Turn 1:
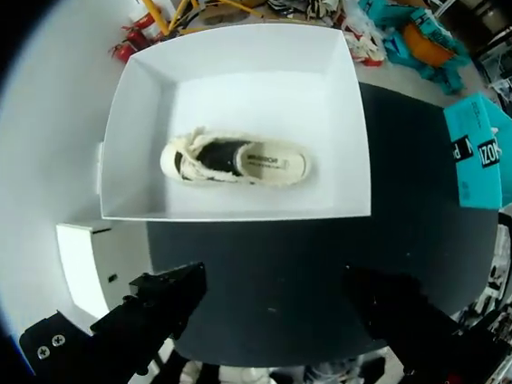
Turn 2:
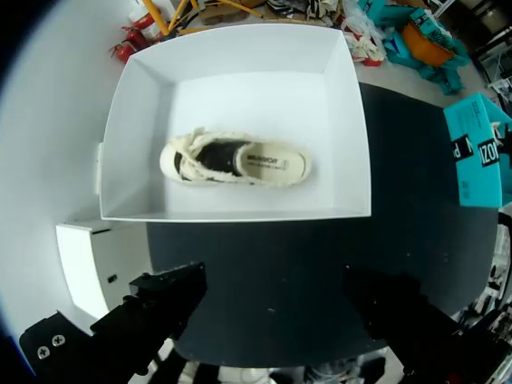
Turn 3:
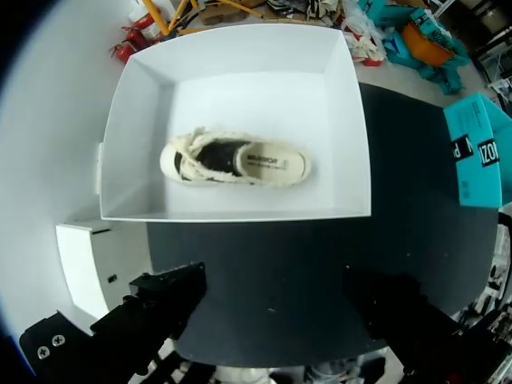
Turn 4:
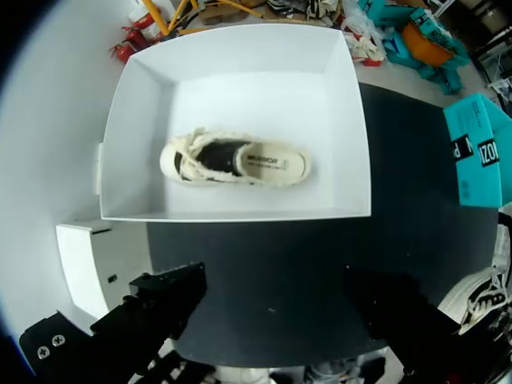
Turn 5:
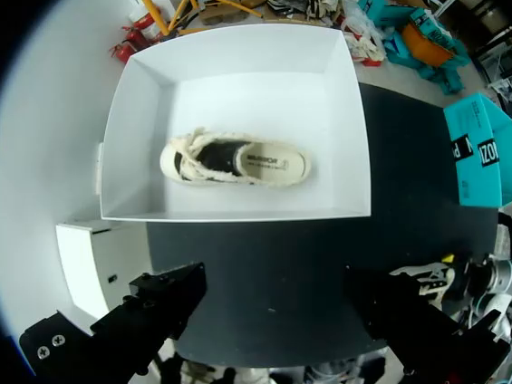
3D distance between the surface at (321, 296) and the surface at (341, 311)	6.7 centimeters
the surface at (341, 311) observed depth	32.2 centimeters
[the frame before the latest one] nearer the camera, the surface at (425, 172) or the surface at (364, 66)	the surface at (425, 172)
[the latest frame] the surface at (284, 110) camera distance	34.6 centimeters
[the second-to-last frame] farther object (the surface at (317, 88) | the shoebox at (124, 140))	the surface at (317, 88)
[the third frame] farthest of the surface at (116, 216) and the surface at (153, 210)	the surface at (153, 210)
